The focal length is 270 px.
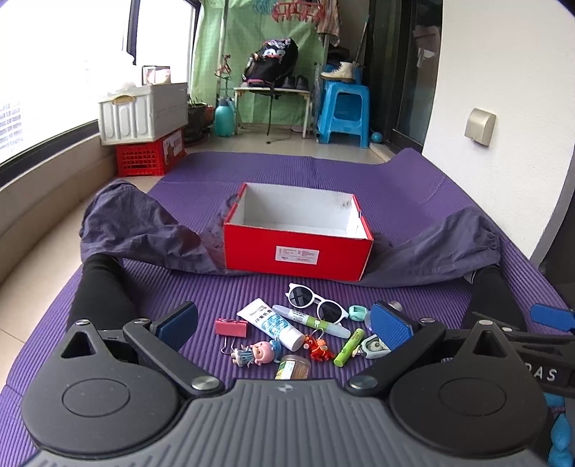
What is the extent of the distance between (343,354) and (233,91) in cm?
187.2

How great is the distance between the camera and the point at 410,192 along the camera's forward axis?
3.346ft

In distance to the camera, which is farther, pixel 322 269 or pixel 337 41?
pixel 337 41

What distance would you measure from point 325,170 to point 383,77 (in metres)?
1.159

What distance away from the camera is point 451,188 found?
823 mm

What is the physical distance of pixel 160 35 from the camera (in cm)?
126.8

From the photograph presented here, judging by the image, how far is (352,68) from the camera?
57.06 inches

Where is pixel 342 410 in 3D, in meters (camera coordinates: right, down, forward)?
(0.013, 0.038, 0.050)

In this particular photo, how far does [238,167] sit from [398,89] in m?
1.229

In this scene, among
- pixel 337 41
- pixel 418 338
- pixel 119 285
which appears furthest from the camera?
pixel 337 41

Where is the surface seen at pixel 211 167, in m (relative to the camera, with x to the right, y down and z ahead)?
(-0.313, -0.303, 1.096)

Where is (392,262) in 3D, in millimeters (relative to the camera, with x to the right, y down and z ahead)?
(241, 52, 571)

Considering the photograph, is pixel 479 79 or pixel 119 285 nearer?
pixel 119 285

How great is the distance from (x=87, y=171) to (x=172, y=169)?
38.5cm

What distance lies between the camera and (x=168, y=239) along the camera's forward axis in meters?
0.507

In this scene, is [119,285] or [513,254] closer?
[119,285]

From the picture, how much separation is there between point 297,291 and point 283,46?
1.672m

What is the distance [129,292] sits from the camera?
471mm

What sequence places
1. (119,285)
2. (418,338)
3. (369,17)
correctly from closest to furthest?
(418,338) < (119,285) < (369,17)

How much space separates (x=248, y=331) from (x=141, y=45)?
163.0 cm

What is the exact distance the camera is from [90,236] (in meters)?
0.442

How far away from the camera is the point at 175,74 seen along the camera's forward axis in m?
1.671

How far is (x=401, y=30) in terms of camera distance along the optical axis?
49.11 inches
